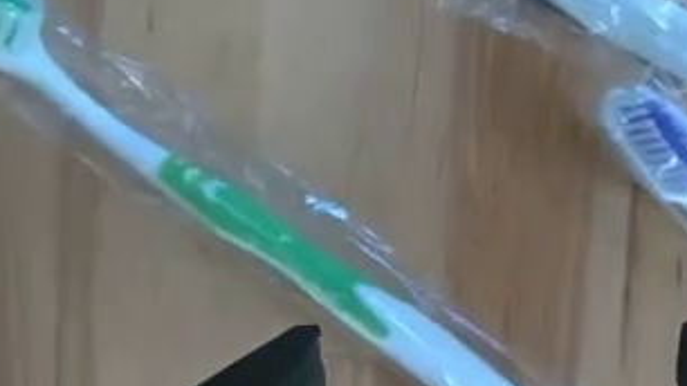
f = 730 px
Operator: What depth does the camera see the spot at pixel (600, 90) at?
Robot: ~6.4 inches.
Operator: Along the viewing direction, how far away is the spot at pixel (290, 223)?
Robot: ~6.6 inches.
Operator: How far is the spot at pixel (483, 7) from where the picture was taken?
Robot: ~6.4 inches.
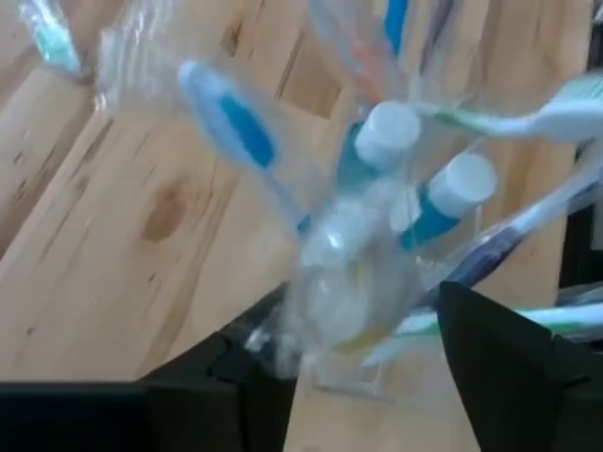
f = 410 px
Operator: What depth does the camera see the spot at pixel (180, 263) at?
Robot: ~9.2 inches.
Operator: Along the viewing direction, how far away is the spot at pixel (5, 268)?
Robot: ~8.7 inches.
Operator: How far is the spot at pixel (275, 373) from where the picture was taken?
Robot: ~2.9 inches.
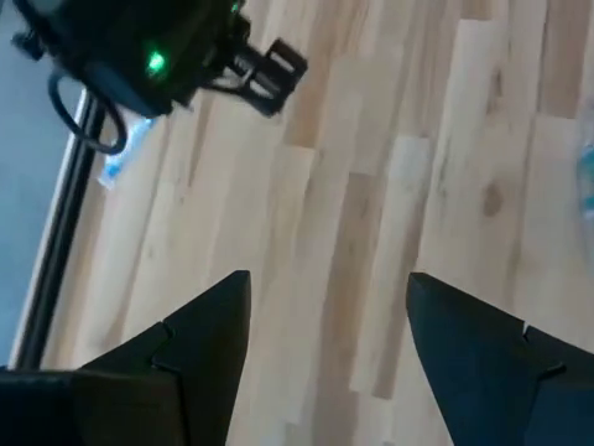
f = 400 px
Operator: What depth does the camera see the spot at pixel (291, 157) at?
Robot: ~18.1 inches.
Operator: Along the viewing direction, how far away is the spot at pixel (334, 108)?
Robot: ~18.1 inches.
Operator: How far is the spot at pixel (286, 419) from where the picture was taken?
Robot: ~16.5 inches.
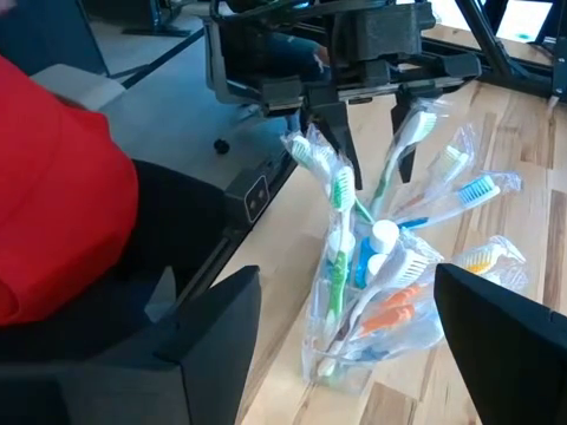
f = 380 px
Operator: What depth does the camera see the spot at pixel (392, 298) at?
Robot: ~9.0 inches.
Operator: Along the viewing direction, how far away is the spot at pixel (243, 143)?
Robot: ~69.4 inches.
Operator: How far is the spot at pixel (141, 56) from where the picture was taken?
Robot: ~89.7 inches.
